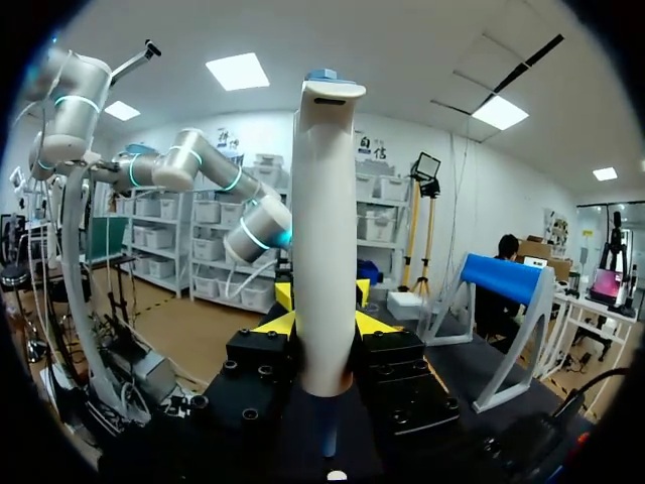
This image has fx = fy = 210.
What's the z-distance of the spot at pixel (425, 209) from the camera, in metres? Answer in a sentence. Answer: It's roughly 2.49 m from the lens.
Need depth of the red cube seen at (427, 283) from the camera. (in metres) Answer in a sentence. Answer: No red cube in view, so I can't say.
